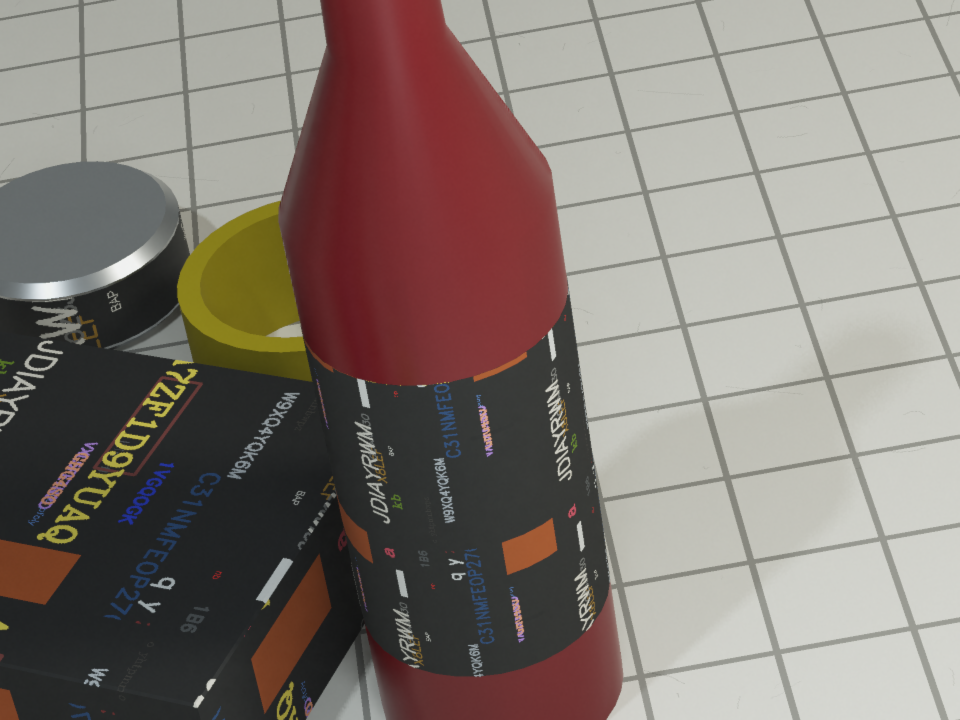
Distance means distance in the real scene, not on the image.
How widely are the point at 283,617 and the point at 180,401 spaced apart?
0.334ft

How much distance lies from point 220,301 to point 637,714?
0.794ft

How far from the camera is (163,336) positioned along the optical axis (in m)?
1.097

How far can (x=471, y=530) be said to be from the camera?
33.09 inches

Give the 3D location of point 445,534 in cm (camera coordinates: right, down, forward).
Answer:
(-1.0, 4.9, 84.2)

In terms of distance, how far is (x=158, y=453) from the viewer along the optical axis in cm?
95.1

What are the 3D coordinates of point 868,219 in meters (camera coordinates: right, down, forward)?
(0.143, -0.052, 1.095)

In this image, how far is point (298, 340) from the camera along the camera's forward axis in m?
1.003

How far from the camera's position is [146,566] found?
908 millimetres

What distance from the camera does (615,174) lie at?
3.740 ft

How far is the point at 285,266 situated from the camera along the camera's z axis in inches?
42.42

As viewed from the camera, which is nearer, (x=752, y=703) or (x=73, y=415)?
(x=752, y=703)

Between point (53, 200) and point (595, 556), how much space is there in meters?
0.326

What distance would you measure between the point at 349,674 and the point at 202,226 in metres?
0.265

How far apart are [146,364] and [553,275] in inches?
8.61

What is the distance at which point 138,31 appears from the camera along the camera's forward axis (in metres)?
1.272

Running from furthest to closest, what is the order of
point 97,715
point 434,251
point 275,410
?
point 275,410
point 97,715
point 434,251

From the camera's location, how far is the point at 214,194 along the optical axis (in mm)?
1166

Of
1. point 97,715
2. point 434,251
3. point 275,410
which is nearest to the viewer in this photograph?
point 434,251

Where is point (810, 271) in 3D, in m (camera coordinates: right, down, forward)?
(0.119, -0.032, 1.075)

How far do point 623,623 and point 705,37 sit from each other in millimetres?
343

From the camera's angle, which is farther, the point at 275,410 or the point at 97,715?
the point at 275,410
